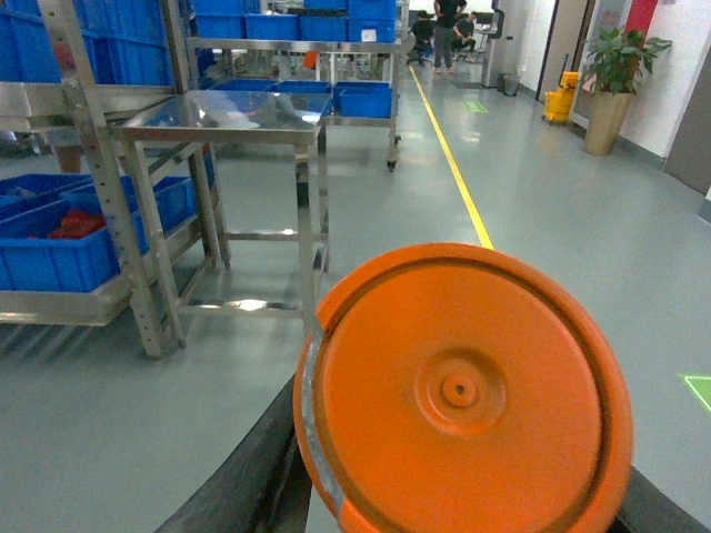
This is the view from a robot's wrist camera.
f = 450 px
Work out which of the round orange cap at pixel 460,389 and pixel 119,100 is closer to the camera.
The round orange cap at pixel 460,389.
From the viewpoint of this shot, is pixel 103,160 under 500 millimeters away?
No.
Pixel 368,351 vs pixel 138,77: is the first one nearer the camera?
Yes.
